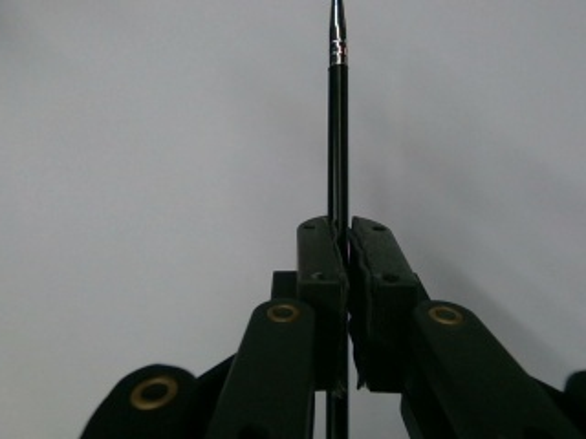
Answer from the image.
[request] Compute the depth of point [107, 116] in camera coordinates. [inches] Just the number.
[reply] 8.1
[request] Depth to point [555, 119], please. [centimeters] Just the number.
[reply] 17.1
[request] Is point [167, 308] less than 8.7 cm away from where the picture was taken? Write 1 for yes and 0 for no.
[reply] 0
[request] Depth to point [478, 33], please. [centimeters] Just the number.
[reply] 19.2
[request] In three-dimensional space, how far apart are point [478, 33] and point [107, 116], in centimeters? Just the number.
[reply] 19.1
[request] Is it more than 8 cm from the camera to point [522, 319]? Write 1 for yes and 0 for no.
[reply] 1
